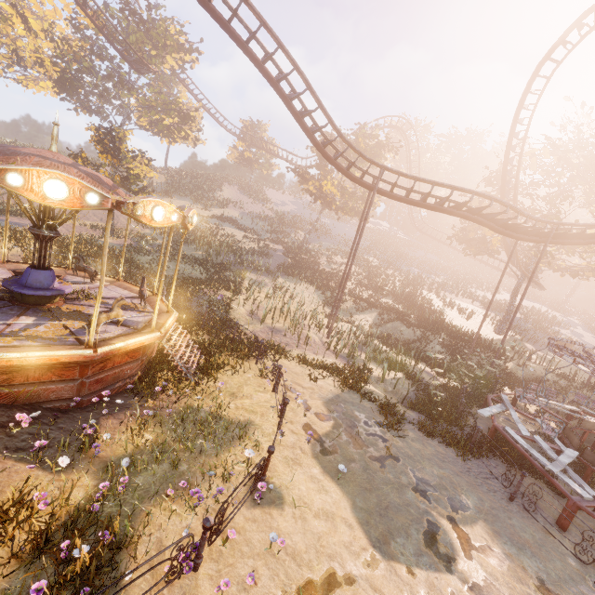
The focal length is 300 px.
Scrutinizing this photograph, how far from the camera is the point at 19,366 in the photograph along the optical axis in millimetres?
6402

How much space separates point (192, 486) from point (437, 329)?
75.7 ft

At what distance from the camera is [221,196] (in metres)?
47.1

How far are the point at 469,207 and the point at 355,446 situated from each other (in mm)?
14841

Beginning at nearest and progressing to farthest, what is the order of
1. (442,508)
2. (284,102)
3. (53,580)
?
(53,580), (442,508), (284,102)

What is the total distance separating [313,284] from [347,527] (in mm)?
22321

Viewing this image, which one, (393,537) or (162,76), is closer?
(393,537)

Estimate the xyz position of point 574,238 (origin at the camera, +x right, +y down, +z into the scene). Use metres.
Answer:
(16.88, -3.60, 18.16)

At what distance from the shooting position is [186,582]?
4.39 metres

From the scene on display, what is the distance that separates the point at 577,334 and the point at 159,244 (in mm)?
52324

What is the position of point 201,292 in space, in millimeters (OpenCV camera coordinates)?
(-5721, -304, 17688)

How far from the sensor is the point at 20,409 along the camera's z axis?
263 inches

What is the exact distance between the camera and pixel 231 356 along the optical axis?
11.8 metres

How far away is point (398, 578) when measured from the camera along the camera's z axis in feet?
17.6

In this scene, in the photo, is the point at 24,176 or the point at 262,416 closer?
the point at 24,176

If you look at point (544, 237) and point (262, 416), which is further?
point (544, 237)

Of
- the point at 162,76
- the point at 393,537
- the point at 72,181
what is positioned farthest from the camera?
the point at 162,76

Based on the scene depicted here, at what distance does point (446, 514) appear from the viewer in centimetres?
714

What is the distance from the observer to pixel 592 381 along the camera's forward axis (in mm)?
23344

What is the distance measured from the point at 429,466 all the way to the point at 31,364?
10.5 metres

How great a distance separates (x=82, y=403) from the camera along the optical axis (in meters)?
7.66

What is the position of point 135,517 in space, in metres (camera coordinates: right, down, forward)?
(-2.78, 3.77, 5.10)

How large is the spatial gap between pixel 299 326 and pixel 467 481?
29.9ft
